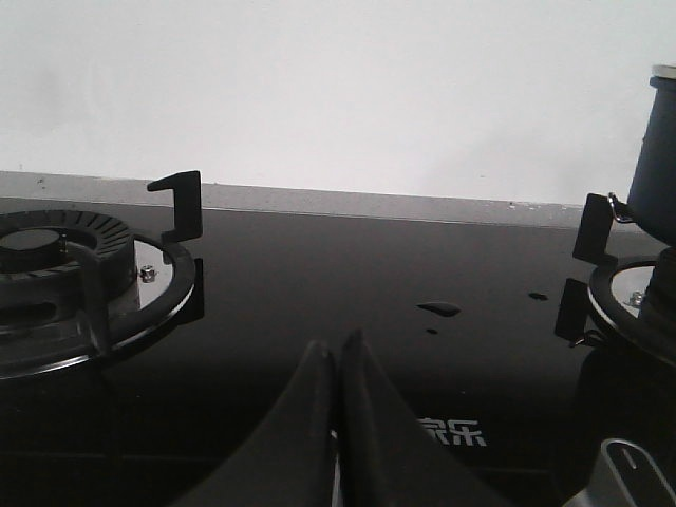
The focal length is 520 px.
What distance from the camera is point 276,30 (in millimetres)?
497

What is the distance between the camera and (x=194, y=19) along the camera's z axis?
1.608ft

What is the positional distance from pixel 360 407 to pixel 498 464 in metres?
0.153

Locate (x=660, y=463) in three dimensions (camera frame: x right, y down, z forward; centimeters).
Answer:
(13.4, 9.6, 21.8)

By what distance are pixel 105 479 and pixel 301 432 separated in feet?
0.511

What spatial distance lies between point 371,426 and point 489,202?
0.507 meters

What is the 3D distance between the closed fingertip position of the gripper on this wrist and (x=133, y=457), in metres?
0.131

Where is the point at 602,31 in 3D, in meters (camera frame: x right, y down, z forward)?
(0.255, -0.194, 0.508)

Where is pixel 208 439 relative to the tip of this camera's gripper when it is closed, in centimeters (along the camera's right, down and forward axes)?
(-5.3, 5.2, 9.9)

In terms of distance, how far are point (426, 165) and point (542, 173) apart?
4.90 inches

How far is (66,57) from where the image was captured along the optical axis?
0.497 metres

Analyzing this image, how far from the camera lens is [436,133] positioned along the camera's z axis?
538 mm

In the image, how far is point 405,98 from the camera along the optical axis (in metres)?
0.524

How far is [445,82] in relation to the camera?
52.0 centimetres

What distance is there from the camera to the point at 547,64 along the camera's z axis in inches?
20.34

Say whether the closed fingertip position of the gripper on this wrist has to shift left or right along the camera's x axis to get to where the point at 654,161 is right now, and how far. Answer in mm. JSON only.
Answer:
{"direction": "right", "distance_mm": 177}

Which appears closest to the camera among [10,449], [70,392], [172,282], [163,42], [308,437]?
[308,437]

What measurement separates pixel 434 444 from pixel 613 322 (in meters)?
0.282

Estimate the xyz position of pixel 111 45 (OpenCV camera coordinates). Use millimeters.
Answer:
(-214, -176, 495)

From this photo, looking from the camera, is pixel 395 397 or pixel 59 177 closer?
pixel 395 397

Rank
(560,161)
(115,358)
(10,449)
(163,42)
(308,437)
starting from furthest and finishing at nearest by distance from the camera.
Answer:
(560,161), (163,42), (115,358), (10,449), (308,437)

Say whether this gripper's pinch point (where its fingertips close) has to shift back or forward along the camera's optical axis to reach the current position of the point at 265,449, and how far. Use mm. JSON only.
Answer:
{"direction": "back", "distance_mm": 45}

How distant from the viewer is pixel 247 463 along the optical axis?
0.223 feet

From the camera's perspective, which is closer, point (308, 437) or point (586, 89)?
point (308, 437)

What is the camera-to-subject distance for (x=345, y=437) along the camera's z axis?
9.9cm

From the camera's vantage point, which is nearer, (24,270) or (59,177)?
(24,270)

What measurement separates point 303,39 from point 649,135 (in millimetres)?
318
